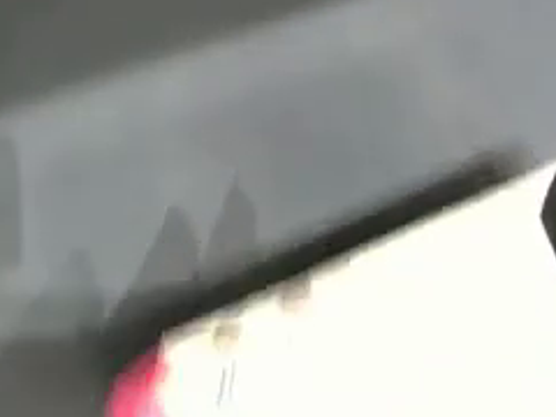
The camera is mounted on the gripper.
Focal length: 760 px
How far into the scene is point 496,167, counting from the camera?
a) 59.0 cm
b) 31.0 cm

b) 31.0 cm

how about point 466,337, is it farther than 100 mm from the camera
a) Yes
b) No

a) Yes

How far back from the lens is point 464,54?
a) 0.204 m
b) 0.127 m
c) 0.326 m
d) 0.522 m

c) 0.326 m

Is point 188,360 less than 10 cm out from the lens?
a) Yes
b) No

b) No

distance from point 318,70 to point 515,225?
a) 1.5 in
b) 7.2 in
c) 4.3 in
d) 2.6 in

c) 4.3 in

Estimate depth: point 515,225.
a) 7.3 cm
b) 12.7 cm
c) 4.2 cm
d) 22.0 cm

d) 22.0 cm

